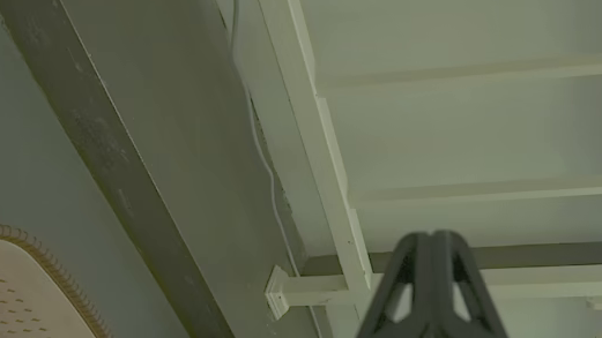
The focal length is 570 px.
Is the spot at x=488, y=173 or is the spot at x=12, y=238 the farther one from the camera?
the spot at x=488, y=173
How far from the camera would you say the spot at x=428, y=24 is?
37.7 inches
Depth to the spot at x=402, y=21, please.
37.9 inches
Camera distance of the spot at x=592, y=201?
42.1 inches
Say the depth of the spot at x=578, y=109.
38.4 inches
Taking 30 inches as the threshold, is the spot at x=272, y=283 beyond it from the camera? Reply YES or NO.
YES
